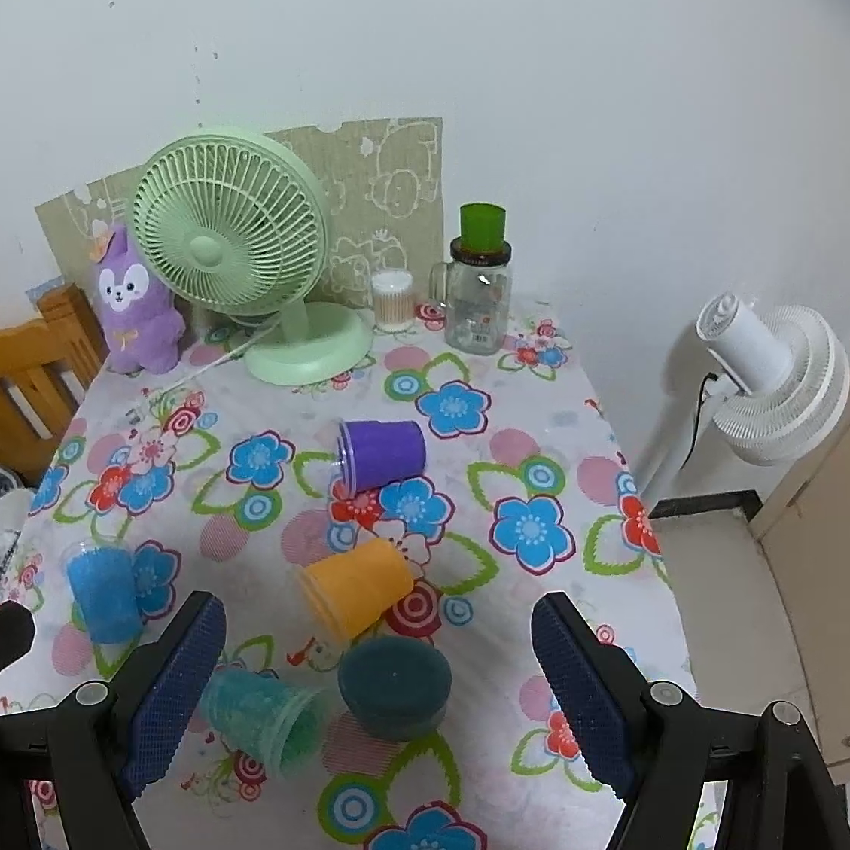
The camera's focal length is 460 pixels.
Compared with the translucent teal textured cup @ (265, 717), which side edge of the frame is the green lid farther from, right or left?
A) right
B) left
B) left
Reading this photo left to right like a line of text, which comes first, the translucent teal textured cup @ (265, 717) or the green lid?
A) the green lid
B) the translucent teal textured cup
B) the translucent teal textured cup
